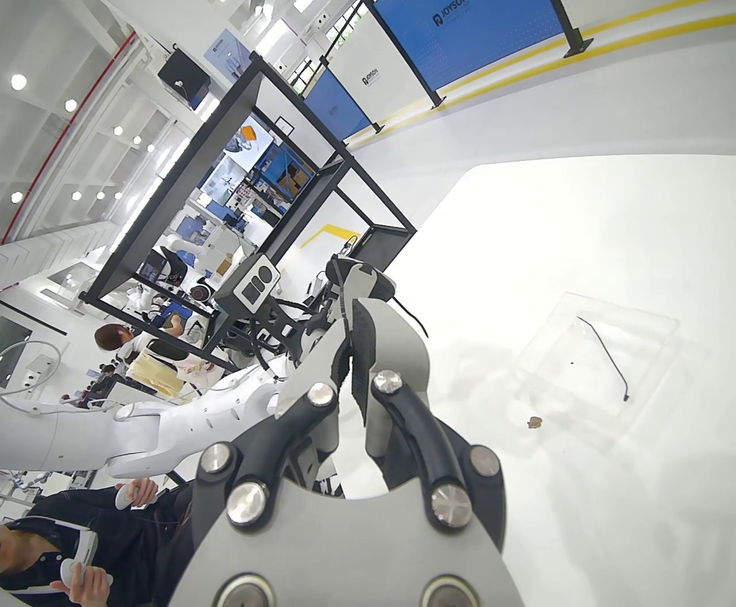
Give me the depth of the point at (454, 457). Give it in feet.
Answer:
0.2
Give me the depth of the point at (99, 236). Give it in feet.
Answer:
14.7
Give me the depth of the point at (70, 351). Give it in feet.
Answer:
12.2
